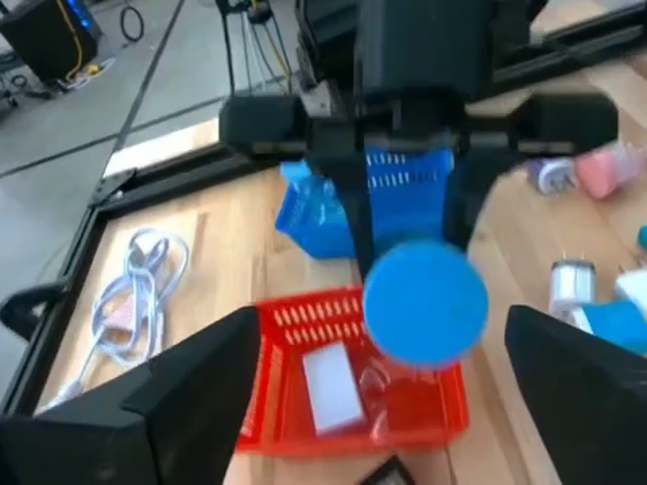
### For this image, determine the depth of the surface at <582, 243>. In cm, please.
34.1 cm

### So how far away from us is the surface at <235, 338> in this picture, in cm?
8.7 cm

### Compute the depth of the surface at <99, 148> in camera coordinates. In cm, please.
274.0 cm

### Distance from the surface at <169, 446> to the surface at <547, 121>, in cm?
19.0 cm

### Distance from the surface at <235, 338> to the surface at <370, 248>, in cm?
13.7 cm

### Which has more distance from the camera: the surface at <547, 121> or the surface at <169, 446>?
The surface at <547, 121>

